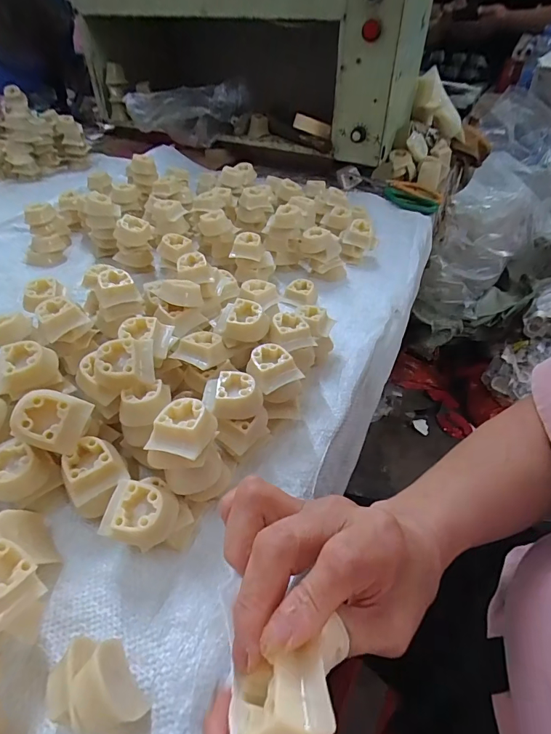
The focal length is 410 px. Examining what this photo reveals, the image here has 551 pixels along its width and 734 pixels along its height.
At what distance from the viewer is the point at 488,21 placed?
6.207 feet

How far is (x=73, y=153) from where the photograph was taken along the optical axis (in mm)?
847

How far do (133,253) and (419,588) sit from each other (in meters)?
0.50

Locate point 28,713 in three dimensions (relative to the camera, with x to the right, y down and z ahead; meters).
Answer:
(-0.134, 0.188, 0.222)

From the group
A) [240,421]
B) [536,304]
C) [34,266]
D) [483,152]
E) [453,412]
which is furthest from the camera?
[453,412]

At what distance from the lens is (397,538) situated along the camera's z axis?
6.69 inches

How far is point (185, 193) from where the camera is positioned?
0.61 m

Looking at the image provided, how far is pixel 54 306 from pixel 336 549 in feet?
1.09

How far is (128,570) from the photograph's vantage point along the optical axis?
0.899 feet

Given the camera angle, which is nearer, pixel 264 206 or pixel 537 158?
pixel 264 206

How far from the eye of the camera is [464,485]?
25.5cm

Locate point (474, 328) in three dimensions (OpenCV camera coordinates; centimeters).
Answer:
(63.4, -12.2, 130.4)

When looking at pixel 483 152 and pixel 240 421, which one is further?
pixel 483 152

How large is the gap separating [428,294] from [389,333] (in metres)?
0.80

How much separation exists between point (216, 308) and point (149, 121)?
637 millimetres

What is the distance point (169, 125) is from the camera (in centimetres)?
85.8

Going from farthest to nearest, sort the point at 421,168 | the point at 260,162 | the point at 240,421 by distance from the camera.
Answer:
1. the point at 260,162
2. the point at 421,168
3. the point at 240,421

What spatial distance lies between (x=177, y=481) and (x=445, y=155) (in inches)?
34.72

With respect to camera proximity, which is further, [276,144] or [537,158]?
[537,158]

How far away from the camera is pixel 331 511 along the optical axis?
0.612 ft

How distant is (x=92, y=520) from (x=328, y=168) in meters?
0.78

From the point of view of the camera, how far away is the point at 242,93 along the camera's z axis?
0.86m

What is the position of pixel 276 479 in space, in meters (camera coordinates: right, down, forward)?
(0.001, 0.090, 0.327)
